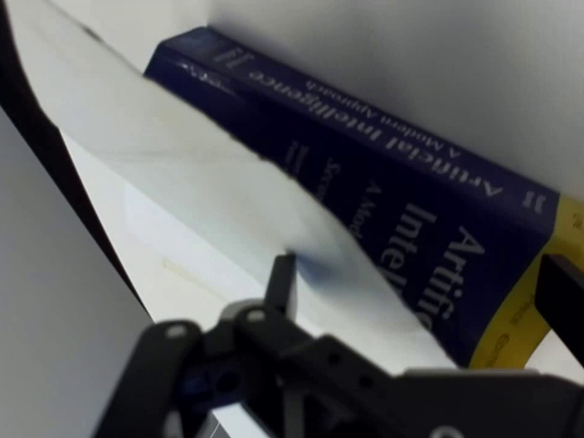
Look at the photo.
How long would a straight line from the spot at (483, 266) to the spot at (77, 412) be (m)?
2.35 metres.

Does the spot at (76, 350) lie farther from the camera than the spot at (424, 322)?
Yes.

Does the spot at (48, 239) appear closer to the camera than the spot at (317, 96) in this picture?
No.

